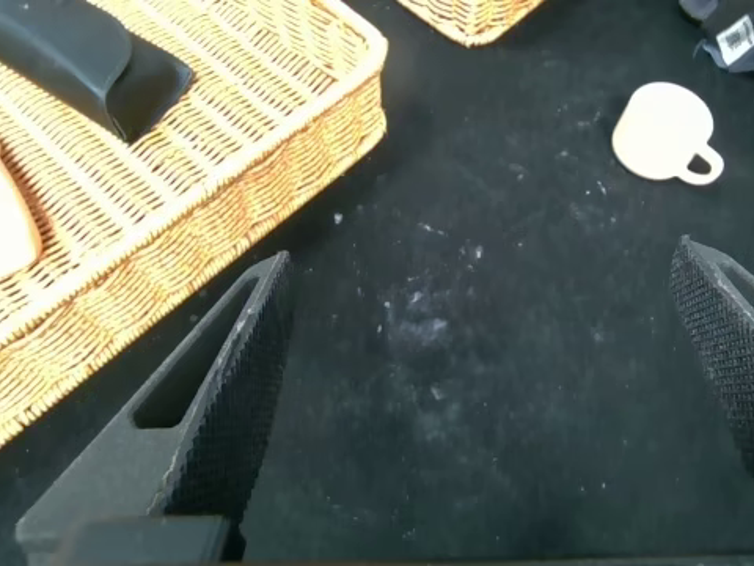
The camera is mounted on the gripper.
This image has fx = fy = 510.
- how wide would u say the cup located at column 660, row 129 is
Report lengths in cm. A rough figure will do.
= 6
